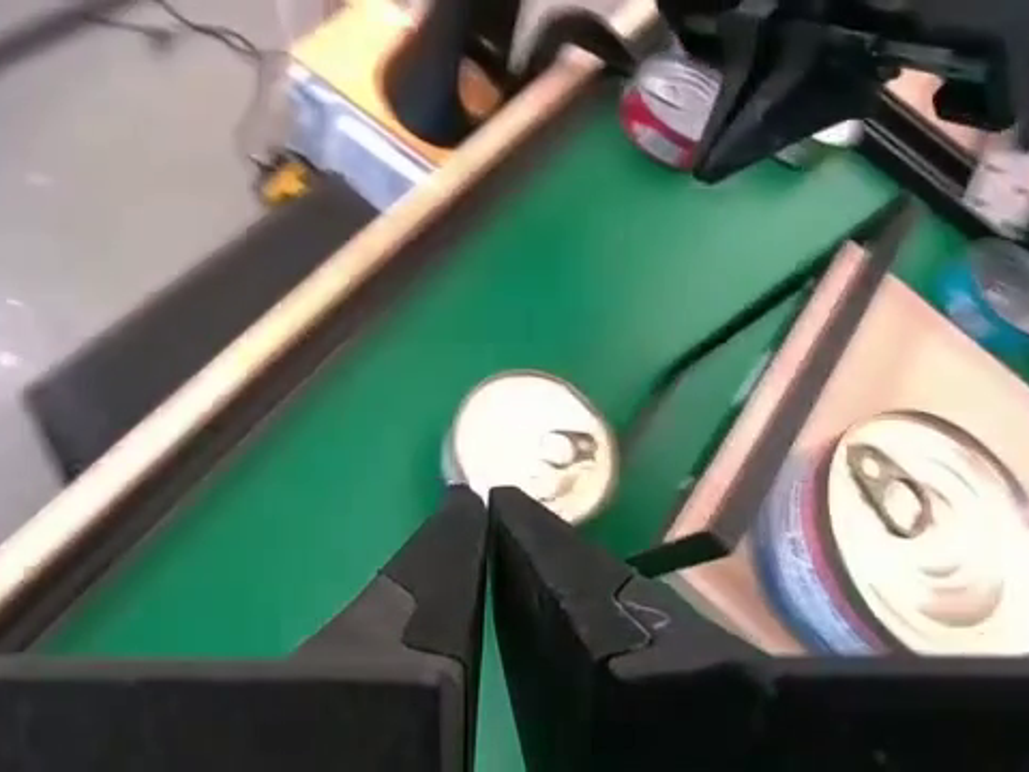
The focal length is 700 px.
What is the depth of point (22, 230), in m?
1.25
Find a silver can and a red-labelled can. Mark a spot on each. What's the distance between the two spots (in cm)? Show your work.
Silver can: at (530, 438), depth ≈ 35.9 cm
Red-labelled can: at (667, 99), depth ≈ 50.9 cm
Gap across the image ≈ 27.0 cm
Depth gap = 50.9 - 35.9 = 15.0 cm
Total distance = sqrt(gap across the image^2 + depth gap^2) = sqrt(27.0^2 + 15.0^2) = 30.9 cm
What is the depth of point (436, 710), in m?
0.04
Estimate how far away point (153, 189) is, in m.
1.34
